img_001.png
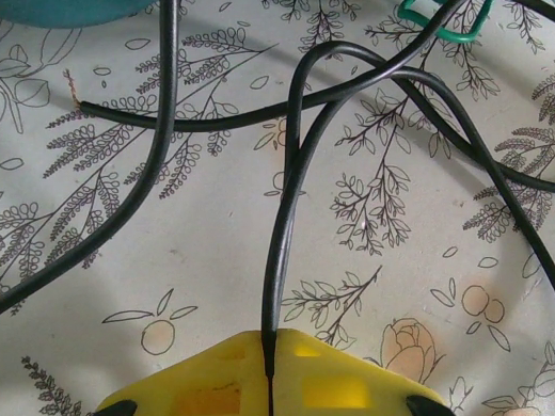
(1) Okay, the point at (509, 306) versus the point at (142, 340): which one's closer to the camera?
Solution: It's the point at (142, 340).
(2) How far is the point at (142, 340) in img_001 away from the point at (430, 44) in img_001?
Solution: Around 125 millimetres.
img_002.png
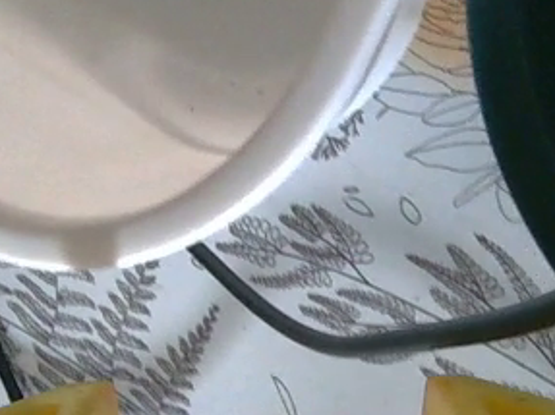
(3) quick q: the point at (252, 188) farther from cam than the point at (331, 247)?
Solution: No
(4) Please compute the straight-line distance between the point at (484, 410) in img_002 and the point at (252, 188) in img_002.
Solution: Roughly 34 millimetres in a straight line.
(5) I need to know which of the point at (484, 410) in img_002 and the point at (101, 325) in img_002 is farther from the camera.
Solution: That would be the point at (101, 325) in img_002.
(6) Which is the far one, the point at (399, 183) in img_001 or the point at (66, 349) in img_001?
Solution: The point at (399, 183) in img_001 is further away.
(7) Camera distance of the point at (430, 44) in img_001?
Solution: I'd say 136 millimetres.
